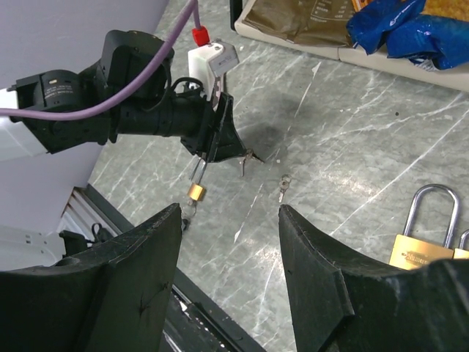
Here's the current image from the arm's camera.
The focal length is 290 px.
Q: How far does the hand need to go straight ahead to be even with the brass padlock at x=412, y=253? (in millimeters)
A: 60
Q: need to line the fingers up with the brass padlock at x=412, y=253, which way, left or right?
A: right
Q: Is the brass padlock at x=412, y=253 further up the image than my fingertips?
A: no
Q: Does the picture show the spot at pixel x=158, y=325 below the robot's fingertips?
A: yes
